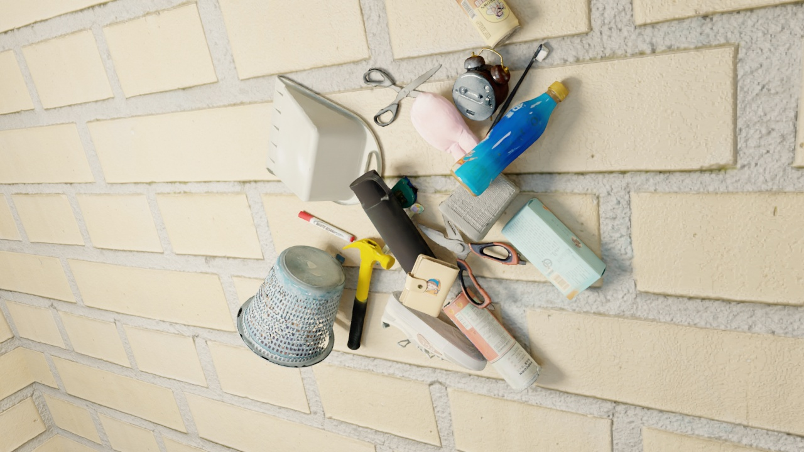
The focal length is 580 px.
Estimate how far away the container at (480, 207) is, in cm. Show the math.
Edge pixels: (503, 175), (458, 229)
Physical size parallel to the image plane ≈ 12.3 cm
Apparent size = √((503 - 458)² + (229 - 175)²) = 70 px
Distance = focal length · physical size / apparent size = 580 · 12.3 / 70 = 101.9 cm
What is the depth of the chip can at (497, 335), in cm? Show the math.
Edge pixels: (454, 298), (532, 384)
Physical size parallel to the image plane ≈ 22.5 cm
Apparent size = √((532 - 454)² + (384 - 298)²) = 116 px
Distance = focal length · physical size / apparent size = 580 · 22.5 / 116 = 112.5 cm
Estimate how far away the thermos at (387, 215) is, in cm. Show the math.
Edge pixels: (361, 176), (415, 261)
Physical size parallel to the image plane ≈ 19.4 cm
Apparent size = √((415 - 361)² + (261 - 176)²) = 101 px
Distance = focal length · physical size / apparent size = 580 · 19.4 / 101 = 111.4 cm
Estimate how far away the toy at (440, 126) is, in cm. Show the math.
Edge pixels: (415, 97), (469, 152)
Physical size parallel to the image plane ≈ 13.3 cm
Apparent size = √((469 - 415)² + (152 - 97)²) = 77 px
Distance = focal length · physical size / apparent size = 580 · 13.3 / 77 = 100.2 cm
